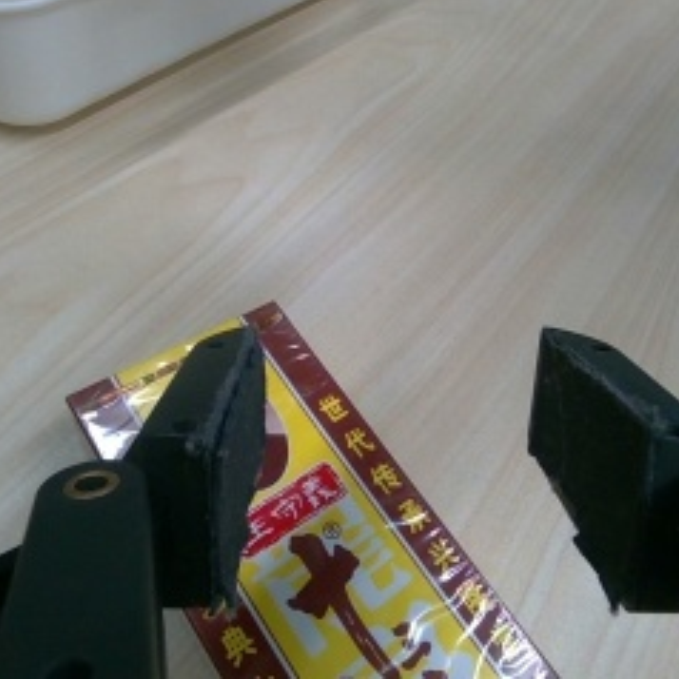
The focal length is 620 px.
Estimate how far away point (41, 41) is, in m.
0.184
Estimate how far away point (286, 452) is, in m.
0.146
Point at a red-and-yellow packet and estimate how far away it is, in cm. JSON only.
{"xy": [369, 597], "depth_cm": 13.2}
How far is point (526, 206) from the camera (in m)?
0.247
